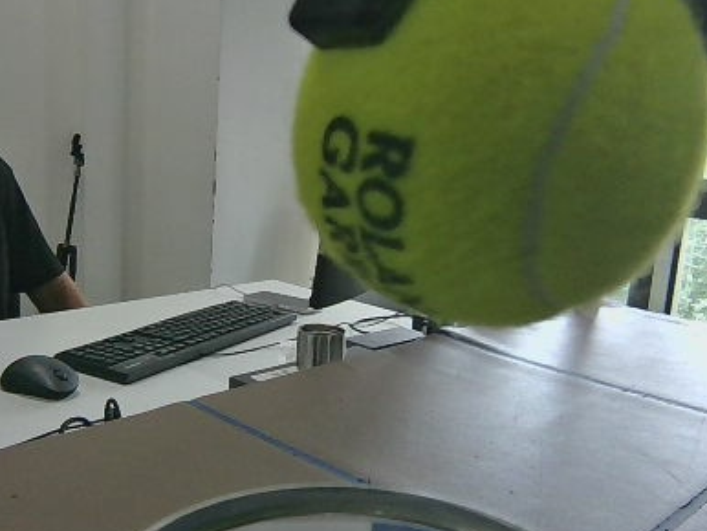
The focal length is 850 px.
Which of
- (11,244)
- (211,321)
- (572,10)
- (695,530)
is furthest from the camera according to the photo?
(11,244)

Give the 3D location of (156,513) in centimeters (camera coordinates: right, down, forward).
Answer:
(-13.5, 17.0, 57.1)

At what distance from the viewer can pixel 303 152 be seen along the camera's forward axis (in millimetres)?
172

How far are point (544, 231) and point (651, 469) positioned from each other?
631 mm

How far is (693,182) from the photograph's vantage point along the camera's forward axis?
0.521 feet

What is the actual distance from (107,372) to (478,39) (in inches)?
41.39

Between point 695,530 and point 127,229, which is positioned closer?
point 695,530

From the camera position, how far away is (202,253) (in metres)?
2.429

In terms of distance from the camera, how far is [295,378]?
34.73 inches

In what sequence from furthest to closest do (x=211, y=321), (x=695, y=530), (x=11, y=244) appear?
(x=11, y=244) → (x=211, y=321) → (x=695, y=530)

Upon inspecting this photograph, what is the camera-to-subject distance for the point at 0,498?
57.1cm

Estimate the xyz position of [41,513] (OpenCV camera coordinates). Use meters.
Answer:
(-0.210, 0.168, 0.556)

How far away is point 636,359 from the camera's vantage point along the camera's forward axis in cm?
106.0

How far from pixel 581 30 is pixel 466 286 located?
5.0 centimetres

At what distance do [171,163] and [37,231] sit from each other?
35.75 inches

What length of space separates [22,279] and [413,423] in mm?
1029

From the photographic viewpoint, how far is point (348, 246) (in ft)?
0.565

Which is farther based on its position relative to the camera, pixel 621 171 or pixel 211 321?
pixel 211 321

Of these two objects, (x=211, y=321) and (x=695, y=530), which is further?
(x=211, y=321)

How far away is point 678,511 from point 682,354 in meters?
0.492

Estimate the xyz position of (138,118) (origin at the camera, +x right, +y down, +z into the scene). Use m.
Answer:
(-0.642, -0.441, 2.508)

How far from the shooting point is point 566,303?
16.7cm

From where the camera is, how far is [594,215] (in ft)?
0.510
